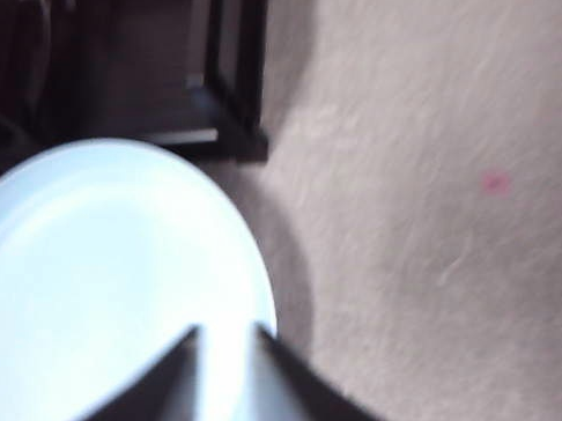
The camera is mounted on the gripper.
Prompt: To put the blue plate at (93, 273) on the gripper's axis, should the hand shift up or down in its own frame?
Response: Down.

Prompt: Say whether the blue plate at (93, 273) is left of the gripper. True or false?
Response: true

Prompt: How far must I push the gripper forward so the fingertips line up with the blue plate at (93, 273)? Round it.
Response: Approx. 13 cm.

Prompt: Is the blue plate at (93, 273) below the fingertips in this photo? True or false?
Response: False.

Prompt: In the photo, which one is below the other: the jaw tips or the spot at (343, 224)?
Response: The jaw tips.

